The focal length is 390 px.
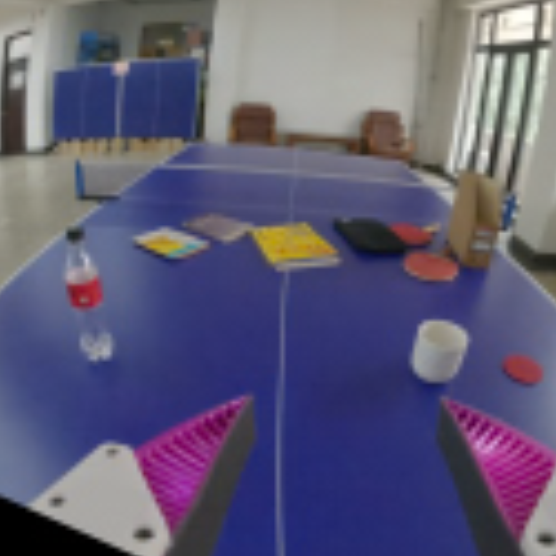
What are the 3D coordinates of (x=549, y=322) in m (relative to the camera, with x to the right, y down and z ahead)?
(0.680, 0.125, 0.812)

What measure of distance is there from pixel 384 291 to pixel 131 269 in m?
0.663

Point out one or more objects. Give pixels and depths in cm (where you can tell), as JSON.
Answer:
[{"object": "white cup", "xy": [442, 349]}, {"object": "dark box", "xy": [375, 233], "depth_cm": 126.6}, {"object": "clear water bottle", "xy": [86, 300]}]

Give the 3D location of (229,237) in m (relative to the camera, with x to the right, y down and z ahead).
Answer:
(-0.151, -0.120, 1.179)

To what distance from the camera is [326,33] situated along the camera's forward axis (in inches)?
215.77

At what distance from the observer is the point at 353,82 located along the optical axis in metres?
5.880

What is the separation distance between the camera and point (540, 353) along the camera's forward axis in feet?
2.312

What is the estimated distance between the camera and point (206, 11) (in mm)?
6985

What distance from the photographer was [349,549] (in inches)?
14.73

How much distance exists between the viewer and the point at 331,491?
45.6cm

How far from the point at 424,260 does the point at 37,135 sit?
7777 millimetres

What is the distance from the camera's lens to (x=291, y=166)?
2.205 metres

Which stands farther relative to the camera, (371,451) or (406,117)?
(406,117)

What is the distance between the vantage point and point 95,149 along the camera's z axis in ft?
20.578

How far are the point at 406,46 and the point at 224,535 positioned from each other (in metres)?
6.989

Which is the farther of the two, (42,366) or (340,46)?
(340,46)

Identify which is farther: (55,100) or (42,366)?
(55,100)

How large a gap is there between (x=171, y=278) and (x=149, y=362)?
0.326 m
